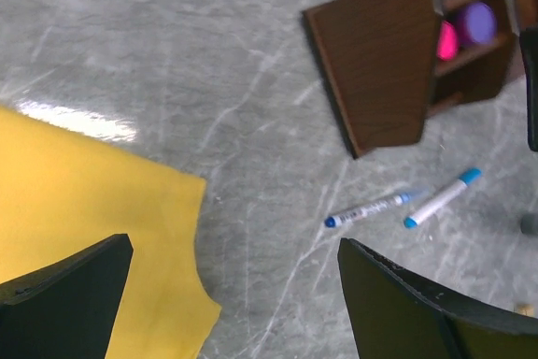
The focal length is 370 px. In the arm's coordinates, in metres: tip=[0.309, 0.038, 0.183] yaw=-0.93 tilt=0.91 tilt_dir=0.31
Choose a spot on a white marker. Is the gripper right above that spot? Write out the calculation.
White marker: at (460, 185)
Where the gripper would land: (172, 217)
Error right in the picture ~ 0.336 m
Error up in the picture ~ 0.029 m
Picture right, in the arm's axes = (cos(yaw), sin(yaw)) = (cos(-0.93), sin(-0.93)) = (0.598, -0.802)
Picture up, in the arm's axes = (-sin(yaw), cos(yaw)) = (0.802, 0.598)
Move = error right * picture right + error up * picture up = 0.336 * (0.598, -0.802) + 0.029 * (0.802, 0.598) = (0.224, -0.252) m
Goal = tip + move = (0.309, 0.038) + (0.224, -0.252) = (0.533, -0.214) m
Distance to move = sqrt(0.224**2 + (-0.252)**2) = 0.337 m
Lined up (within 0.02 m)? 0.337 >= 0.02, so no
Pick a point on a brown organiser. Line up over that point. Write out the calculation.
Brown organiser: at (373, 35)
Where the gripper would land: (172, 217)
Error right in the picture ~ 0.141 m
Error up in the picture ~ 0.139 m
Picture right, in the arm's axes = (cos(yaw), sin(yaw)) = (cos(-0.93), sin(-0.93)) = (0.598, -0.802)
Picture up, in the arm's axes = (-sin(yaw), cos(yaw)) = (0.802, 0.598)
Move = error right * picture right + error up * picture up = 0.141 * (0.598, -0.802) + 0.139 * (0.802, 0.598) = (0.196, -0.030) m
Goal = tip + move = (0.309, 0.038) + (0.196, -0.030) = (0.505, 0.008) m
Distance to move = sqrt(0.196**2 + (-0.030)**2) = 0.198 m
Lined up to begin with (within 0.02 m)? 0.198 >= 0.02, so no
